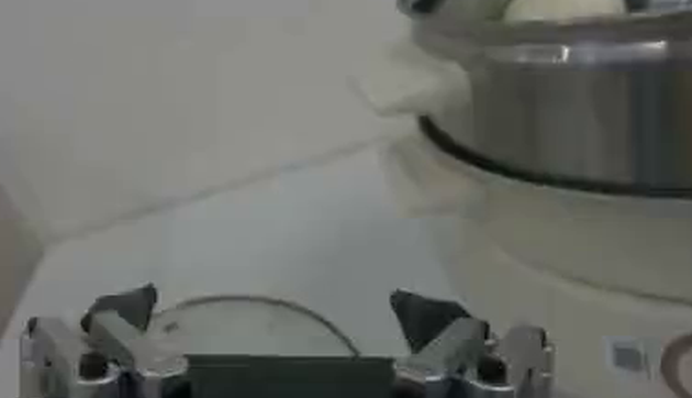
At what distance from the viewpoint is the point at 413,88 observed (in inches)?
11.78

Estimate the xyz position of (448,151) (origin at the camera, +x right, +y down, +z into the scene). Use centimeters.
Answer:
(5.3, -2.6, 33.7)

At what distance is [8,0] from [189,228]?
307mm

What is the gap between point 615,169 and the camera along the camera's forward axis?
26.8 centimetres

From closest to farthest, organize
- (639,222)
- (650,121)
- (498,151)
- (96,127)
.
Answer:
1. (650,121)
2. (639,222)
3. (498,151)
4. (96,127)

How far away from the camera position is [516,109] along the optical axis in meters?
0.28

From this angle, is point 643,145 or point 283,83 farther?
point 283,83

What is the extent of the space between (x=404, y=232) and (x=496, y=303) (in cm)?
17.6

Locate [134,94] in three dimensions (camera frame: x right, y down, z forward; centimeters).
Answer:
(-23.4, -11.5, 63.9)

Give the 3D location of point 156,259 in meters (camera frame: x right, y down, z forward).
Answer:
(-0.194, 0.063, 0.606)

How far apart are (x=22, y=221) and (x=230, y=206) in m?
0.26

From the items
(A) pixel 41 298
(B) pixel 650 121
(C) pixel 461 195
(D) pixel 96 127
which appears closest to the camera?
(B) pixel 650 121

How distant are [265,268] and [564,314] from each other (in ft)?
0.93

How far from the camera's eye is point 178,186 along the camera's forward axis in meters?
0.70

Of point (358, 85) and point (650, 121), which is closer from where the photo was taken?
point (650, 121)

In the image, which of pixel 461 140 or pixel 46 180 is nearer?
pixel 461 140

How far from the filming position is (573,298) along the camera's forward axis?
329mm

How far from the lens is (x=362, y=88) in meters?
0.32

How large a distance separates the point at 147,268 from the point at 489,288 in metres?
0.35

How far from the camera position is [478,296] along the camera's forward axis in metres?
0.40

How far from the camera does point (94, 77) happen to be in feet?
2.04

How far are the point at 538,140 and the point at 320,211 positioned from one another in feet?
1.16

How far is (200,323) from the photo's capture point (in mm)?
495
